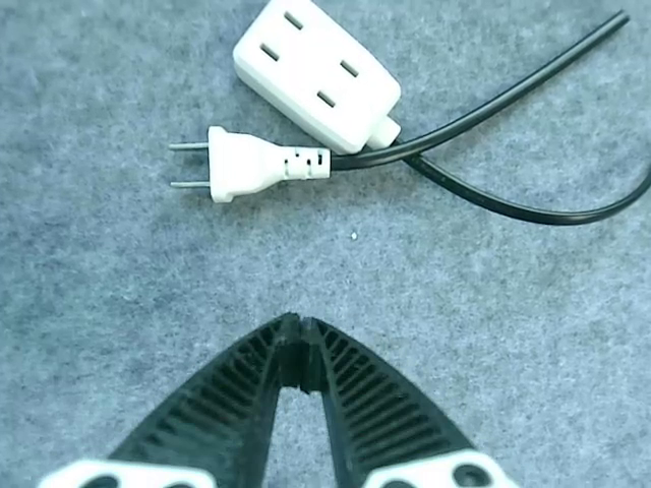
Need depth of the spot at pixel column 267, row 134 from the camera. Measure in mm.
approx. 162 millimetres
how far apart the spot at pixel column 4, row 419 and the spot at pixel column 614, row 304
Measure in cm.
approx. 22.7 centimetres
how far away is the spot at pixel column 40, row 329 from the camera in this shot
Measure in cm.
approx. 15.5 centimetres
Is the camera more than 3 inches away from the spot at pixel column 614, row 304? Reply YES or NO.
YES
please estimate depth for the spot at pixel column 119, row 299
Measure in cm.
approx. 15.8 centimetres
